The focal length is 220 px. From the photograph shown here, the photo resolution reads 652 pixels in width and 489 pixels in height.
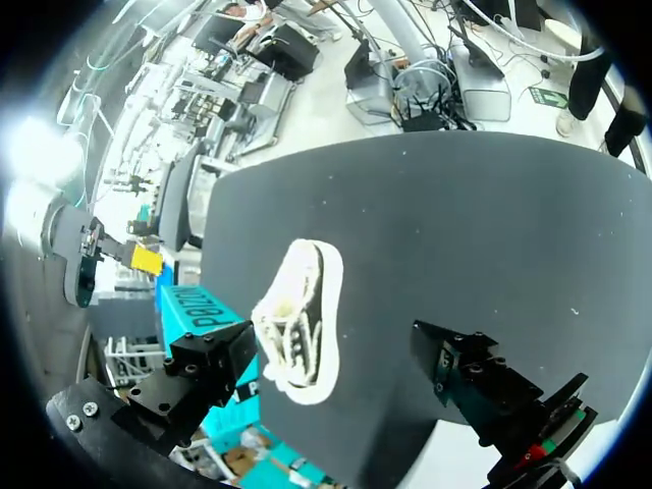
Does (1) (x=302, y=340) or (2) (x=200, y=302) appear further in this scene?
(2) (x=200, y=302)

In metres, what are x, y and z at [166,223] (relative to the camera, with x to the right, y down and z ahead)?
(-1.350, -0.222, 1.365)

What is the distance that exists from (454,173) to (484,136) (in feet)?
0.24

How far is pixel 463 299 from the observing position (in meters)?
0.21

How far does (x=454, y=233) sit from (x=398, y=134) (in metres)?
0.16

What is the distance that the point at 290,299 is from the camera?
0.998 ft

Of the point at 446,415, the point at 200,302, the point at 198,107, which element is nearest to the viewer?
the point at 446,415

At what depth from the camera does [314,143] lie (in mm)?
1408

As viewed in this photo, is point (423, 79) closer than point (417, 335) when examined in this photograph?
No

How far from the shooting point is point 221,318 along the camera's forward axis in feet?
1.43

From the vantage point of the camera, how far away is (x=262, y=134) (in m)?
1.75

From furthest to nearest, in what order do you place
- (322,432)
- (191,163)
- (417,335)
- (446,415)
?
(191,163), (322,432), (446,415), (417,335)

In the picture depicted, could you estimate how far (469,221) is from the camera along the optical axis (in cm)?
20.9

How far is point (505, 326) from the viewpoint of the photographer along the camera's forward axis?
0.17 meters

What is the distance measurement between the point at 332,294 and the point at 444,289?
0.15m

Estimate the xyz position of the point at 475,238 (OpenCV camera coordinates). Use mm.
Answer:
(161, -13, 204)

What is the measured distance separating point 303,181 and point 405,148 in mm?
193

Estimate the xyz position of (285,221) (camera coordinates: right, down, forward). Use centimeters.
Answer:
(-8.6, -5.4, 39.4)

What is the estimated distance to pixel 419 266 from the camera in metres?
0.24

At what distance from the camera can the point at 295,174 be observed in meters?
0.39

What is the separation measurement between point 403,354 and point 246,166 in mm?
2235

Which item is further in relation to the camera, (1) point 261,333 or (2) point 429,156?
(1) point 261,333

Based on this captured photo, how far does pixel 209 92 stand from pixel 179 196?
1.23m
